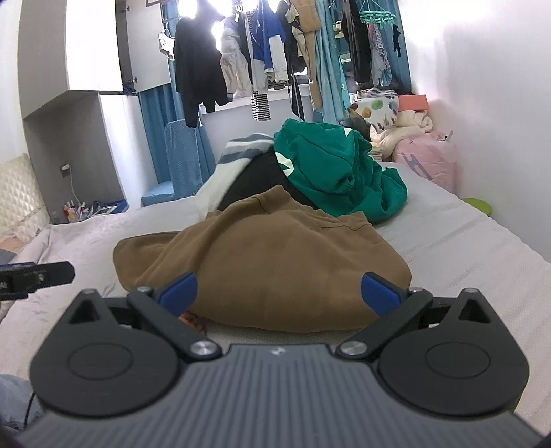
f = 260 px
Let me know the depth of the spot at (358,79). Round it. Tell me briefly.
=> I'd estimate 1.5 m.
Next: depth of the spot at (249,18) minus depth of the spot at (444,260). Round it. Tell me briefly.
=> 1.1 m, approximately.
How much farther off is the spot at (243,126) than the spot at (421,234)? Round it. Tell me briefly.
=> The spot at (243,126) is farther by 1.9 m.
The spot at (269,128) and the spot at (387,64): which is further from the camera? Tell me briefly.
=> The spot at (269,128), I'd say.
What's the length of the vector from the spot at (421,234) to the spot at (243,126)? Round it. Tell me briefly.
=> That's roughly 2.2 m.
